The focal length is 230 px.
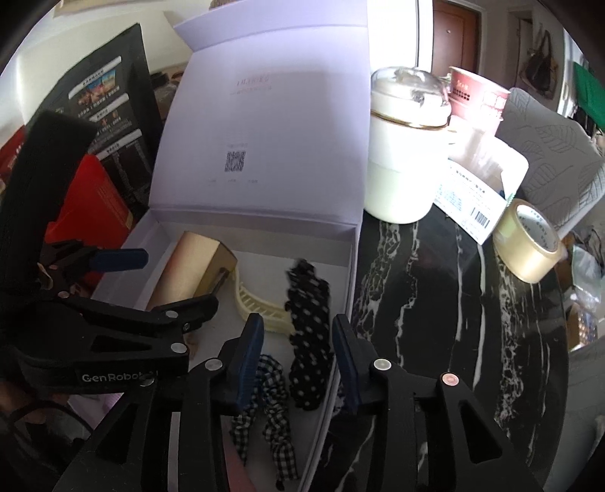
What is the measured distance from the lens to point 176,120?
0.660 feet

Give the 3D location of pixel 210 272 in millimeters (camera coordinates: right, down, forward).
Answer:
(-68, 11, 171)

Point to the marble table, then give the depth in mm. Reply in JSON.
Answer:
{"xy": [453, 302], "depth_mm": 183}

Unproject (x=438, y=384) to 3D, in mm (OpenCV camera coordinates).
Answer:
(51, 46, 64)

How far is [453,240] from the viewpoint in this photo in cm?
22.6

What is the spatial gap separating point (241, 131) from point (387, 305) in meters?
0.20

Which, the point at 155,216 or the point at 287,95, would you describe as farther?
the point at 155,216

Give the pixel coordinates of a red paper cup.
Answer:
(476,98)

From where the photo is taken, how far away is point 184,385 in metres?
0.07

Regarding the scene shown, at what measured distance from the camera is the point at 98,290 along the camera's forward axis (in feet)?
0.53

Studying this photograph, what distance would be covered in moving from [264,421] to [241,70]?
0.32 meters

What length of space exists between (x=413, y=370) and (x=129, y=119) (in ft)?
1.22

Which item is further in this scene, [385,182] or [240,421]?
[385,182]

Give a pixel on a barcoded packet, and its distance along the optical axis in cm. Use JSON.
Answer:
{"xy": [480, 189], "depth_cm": 18.7}

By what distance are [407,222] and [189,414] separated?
25.9 cm

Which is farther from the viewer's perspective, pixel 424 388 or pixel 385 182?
pixel 385 182

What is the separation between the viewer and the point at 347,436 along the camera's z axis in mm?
131

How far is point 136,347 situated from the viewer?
0.243 feet

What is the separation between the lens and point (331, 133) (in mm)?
166

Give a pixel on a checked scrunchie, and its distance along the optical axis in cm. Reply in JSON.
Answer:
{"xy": [268, 408], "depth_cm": 12.9}

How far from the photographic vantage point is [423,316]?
0.18 metres

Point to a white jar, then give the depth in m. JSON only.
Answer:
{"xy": [407, 151], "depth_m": 0.170}

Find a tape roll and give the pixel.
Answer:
(529, 242)
